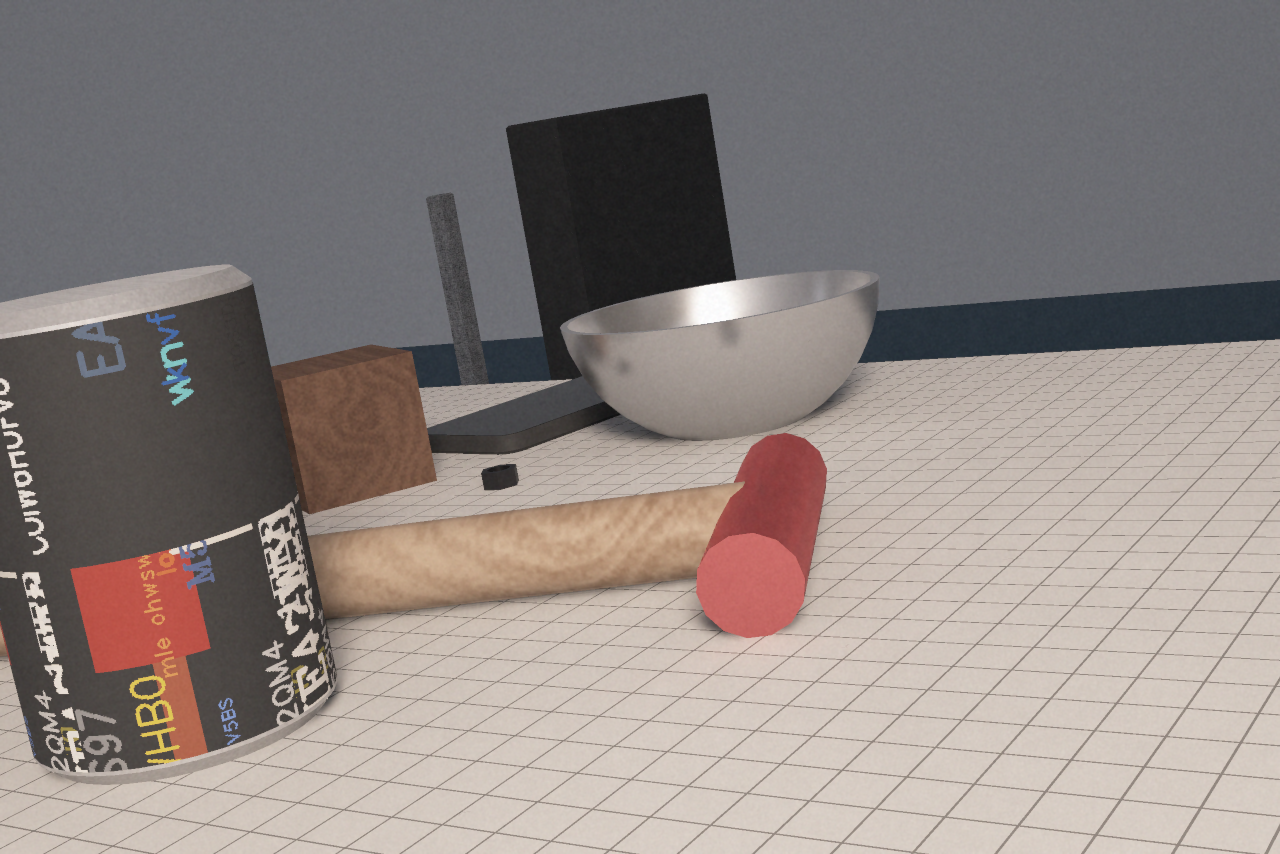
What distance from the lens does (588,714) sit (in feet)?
1.188

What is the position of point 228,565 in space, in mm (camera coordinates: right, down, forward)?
(-93, 31, 364)

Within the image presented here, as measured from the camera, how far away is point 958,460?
534 millimetres

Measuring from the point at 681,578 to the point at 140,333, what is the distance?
0.167 meters

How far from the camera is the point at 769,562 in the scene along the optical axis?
389 mm

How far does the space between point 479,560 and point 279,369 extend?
0.231 metres

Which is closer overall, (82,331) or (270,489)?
(82,331)

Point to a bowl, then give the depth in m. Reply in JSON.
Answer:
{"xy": [727, 356], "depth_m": 0.588}

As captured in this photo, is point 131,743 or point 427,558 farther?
point 427,558

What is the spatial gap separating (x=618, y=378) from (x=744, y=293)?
0.381 ft

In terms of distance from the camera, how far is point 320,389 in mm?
618

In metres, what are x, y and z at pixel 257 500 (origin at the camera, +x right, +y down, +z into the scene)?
(-0.088, 0.017, 0.371)

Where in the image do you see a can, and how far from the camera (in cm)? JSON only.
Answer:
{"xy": [152, 530], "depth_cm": 35.4}

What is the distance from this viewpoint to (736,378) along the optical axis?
0.594m

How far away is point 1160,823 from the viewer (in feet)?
0.881

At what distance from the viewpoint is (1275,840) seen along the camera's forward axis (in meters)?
0.257

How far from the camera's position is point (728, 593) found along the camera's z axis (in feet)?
1.289

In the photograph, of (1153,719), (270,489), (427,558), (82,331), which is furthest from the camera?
(427,558)

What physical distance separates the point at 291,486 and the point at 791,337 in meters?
0.251
